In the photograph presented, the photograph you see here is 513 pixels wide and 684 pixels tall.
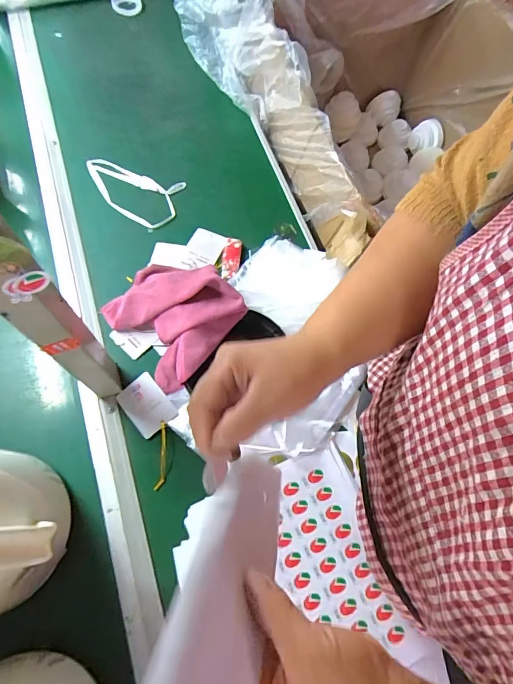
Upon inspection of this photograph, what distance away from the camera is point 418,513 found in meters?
0.291

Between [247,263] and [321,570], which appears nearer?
[321,570]

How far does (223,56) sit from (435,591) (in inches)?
34.23

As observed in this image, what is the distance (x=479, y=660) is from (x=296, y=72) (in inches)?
28.08

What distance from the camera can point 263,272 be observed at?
0.581 metres

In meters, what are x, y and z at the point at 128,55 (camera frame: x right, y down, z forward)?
(-0.240, -0.538, 0.751)

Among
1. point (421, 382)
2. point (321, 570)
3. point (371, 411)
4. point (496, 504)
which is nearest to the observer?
point (496, 504)

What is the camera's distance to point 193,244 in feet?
1.958

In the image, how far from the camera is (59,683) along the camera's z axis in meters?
0.364

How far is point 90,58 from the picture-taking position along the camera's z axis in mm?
730

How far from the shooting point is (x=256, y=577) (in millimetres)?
250

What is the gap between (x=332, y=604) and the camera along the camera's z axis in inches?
17.06

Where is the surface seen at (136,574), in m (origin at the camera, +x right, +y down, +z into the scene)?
(-0.128, 0.247, 0.425)

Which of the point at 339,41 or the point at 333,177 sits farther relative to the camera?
the point at 339,41

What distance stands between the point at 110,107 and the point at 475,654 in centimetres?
83.9

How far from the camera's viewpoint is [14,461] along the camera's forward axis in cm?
42.1

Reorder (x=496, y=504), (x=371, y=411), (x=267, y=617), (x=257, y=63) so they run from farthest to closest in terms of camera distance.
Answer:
(x=257, y=63), (x=371, y=411), (x=267, y=617), (x=496, y=504)

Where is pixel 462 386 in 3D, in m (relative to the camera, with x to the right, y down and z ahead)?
(0.121, 0.026, 0.236)

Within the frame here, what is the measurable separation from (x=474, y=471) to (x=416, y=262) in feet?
0.529

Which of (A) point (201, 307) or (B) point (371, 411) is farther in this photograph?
(A) point (201, 307)

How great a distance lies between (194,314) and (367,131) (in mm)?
814

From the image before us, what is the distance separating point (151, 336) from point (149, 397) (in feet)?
0.277

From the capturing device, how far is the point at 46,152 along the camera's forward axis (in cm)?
66.2
